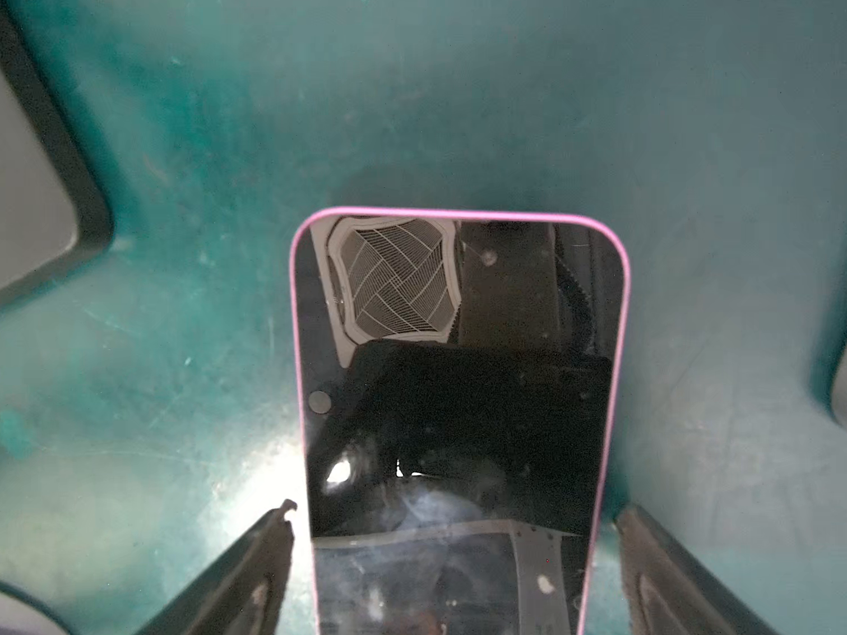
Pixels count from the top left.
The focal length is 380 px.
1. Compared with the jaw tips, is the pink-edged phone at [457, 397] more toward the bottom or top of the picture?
The pink-edged phone at [457, 397] is closer to the top edge than the jaw tips.
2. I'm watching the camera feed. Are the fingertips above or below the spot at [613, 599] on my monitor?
The fingertips appear above the spot at [613, 599] in the image.
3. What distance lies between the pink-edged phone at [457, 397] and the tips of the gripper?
Around 3.4 cm to the pink-edged phone at [457, 397].
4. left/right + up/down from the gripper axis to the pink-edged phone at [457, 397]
It's 0.2 cm to the right and 3.3 cm up in the gripper's frame.
